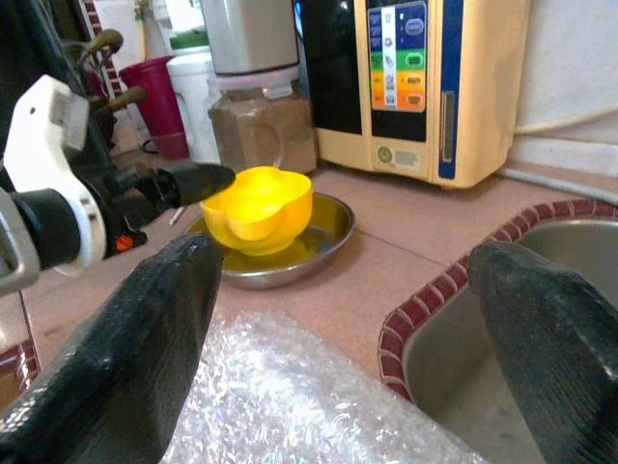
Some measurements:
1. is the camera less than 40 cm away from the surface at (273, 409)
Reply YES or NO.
YES
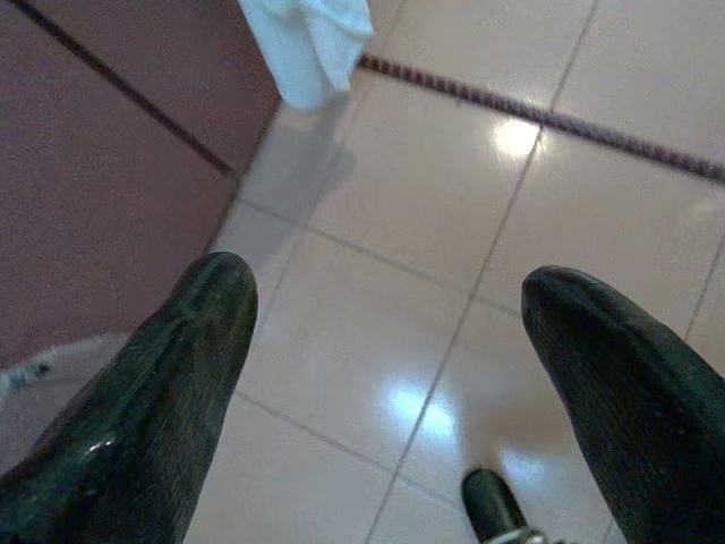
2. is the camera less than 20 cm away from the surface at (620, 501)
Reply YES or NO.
YES
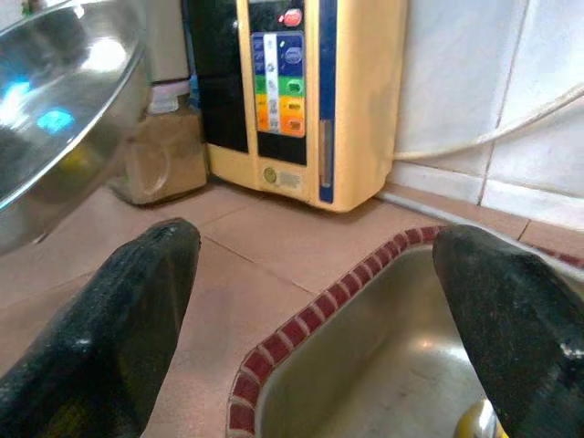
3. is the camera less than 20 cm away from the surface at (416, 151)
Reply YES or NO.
NO
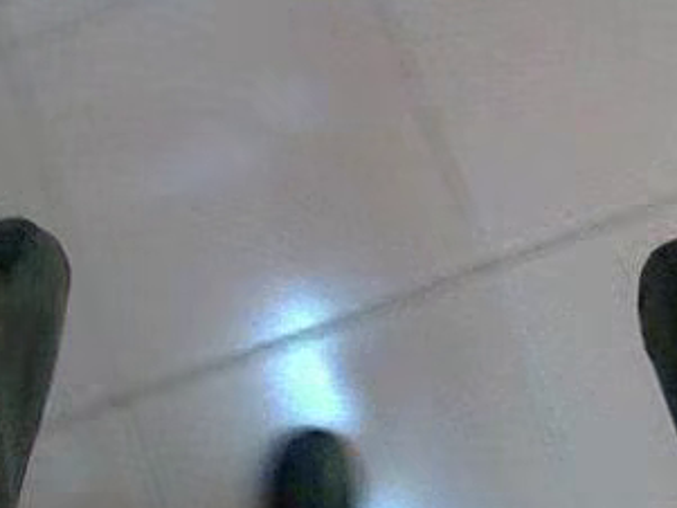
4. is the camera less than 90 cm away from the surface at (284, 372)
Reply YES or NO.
YES
